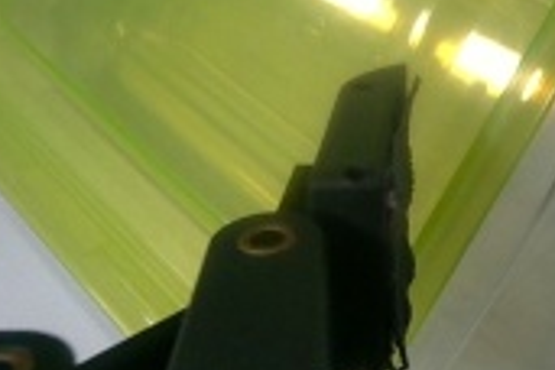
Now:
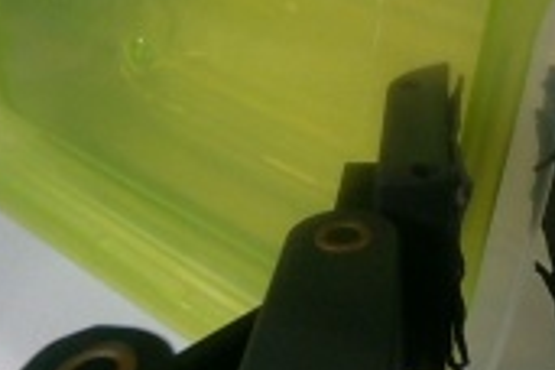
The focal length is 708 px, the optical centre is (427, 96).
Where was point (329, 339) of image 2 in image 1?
on the gripper
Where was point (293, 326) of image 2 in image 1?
on the gripper
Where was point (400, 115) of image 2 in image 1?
on the gripper
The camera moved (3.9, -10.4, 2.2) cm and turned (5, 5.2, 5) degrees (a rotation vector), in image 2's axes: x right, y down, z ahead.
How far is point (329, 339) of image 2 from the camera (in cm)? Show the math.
Match in image 1: it moves with the camera, so can't triangulate
Estimated depth: about 5.8 cm
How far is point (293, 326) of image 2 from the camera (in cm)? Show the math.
Match in image 1: it moves with the camera, so can't triangulate
Estimated depth: about 5.9 cm
